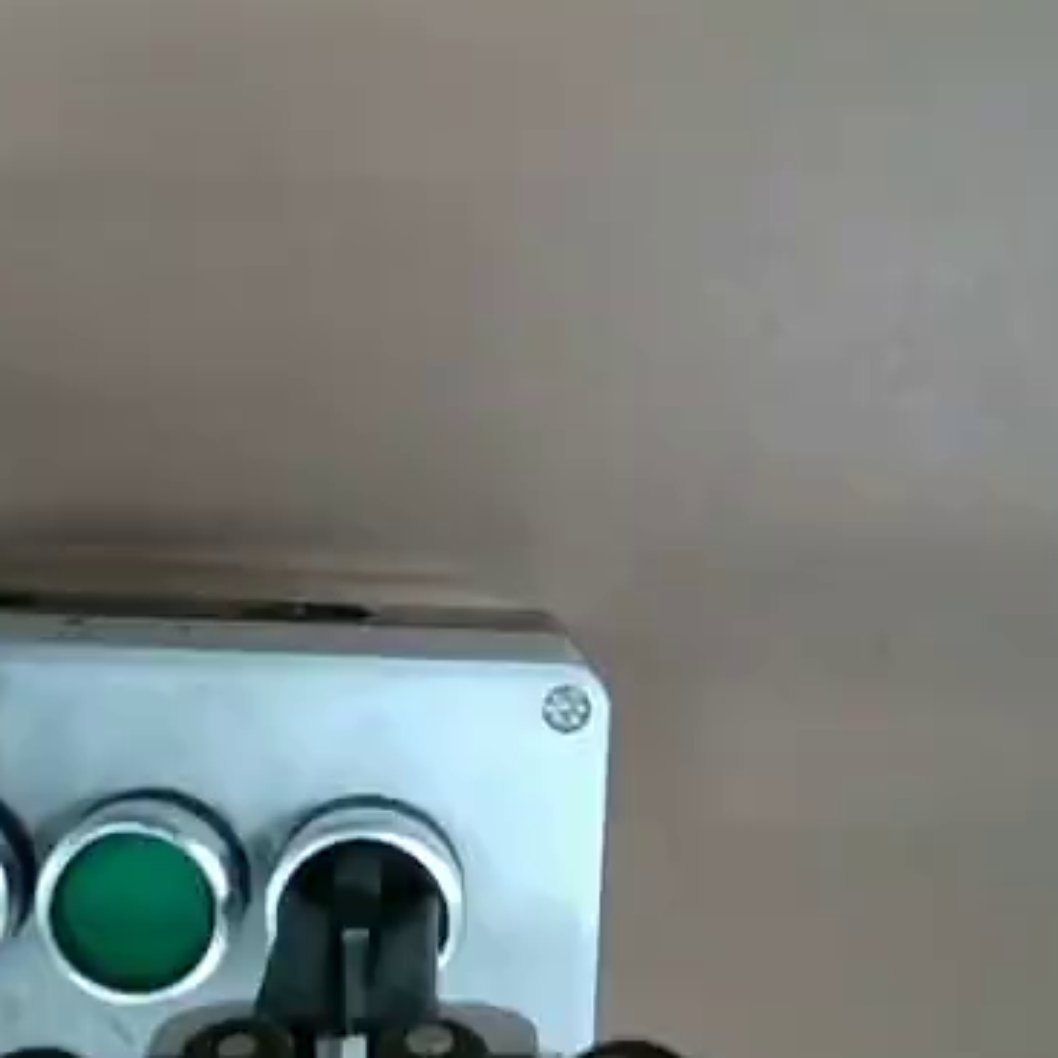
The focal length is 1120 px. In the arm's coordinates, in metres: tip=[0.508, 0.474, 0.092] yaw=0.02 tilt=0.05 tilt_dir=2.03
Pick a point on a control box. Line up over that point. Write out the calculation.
Control box: pixel (56, 848)
Going straight down, the gripper lands at: (399, 783)
Gap right in the image: about -0.044 m
Gap up in the image: about 0.013 m (measured in the arm's xy plane; from this camera angle, the point appears below the landing spot)
Image right, in the arm's axes = (cos(yaw), sin(yaw)) = (cos(0.02), sin(0.02)) = (1.000, 0.020)
Image up, in the arm's axes = (-sin(yaw), cos(yaw)) = (-0.020, 1.000)
Move = gap right * image right + gap up * image up = -0.044 * (1.000, 0.020) + 0.013 * (-0.020, 1.000) = (-0.044, 0.012) m
New position = tip + move = (0.508, 0.474) + (-0.044, 0.012) = (0.464, 0.486) m
Distance to move = sqrt((-0.044)^2 + 0.012^2) = 0.046 m
Already lined up (within 0.02 m)? 0.046 >= 0.02, so no
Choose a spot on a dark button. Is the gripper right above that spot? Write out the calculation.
Dark button: pixel (361, 886)
Going straight down, the gripper lands at: (399, 783)
Gap right in the image: about -0.001 m
Gap up in the image: about 0.008 m (measured in the arm's xy plane; from this camera angle, the point appears below the landing spot)
Image right, in the arm's axes = (cos(yaw), sin(yaw)) = (cos(0.02), sin(0.02)) = (1.000, 0.020)
Image up, in the arm's axes = (-sin(yaw), cos(yaw)) = (-0.020, 1.000)
Move = gap right * image right + gap up * image up = -0.001 * (1.000, 0.020) + 0.008 * (-0.020, 1.000) = (-0.001, 0.008) m
New position = tip + move = (0.508, 0.474) + (-0.001, 0.008) = (0.507, 0.482) m
Distance to move = sqrt((-0.001)^2 + 0.008^2) = 0.008 m
Lined up (within 0.02 m)? 0.008 < 0.02, so yes
